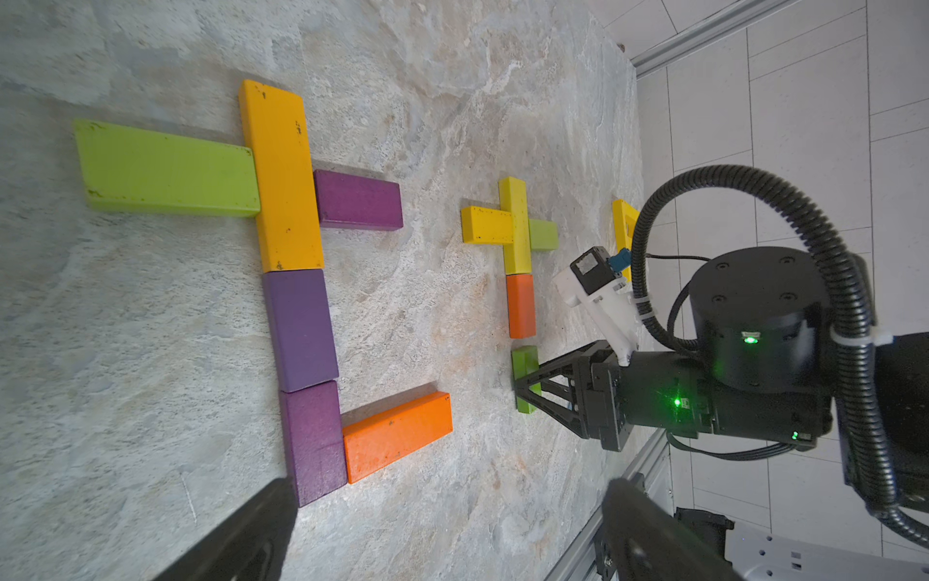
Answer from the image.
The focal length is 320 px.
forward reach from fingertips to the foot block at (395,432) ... 4 inches
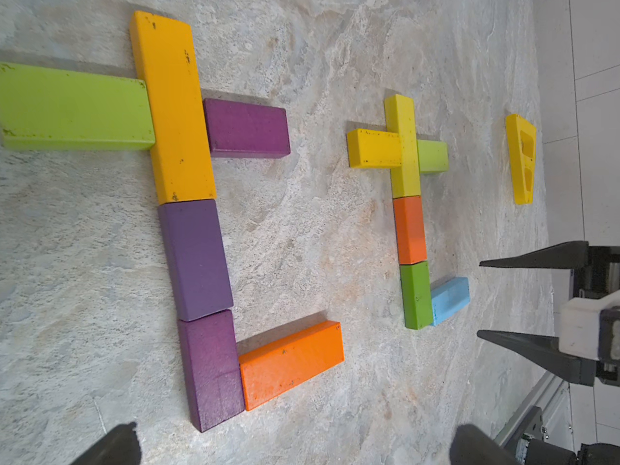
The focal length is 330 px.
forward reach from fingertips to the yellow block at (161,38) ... 5 inches
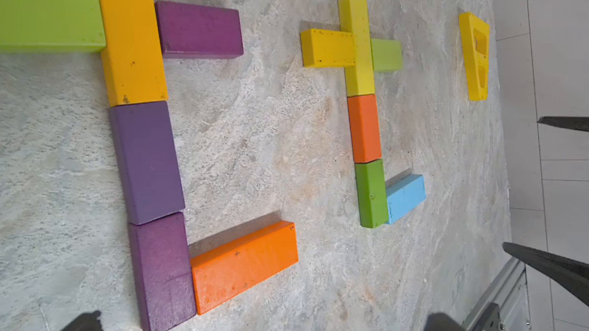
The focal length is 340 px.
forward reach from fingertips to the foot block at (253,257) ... 4 inches
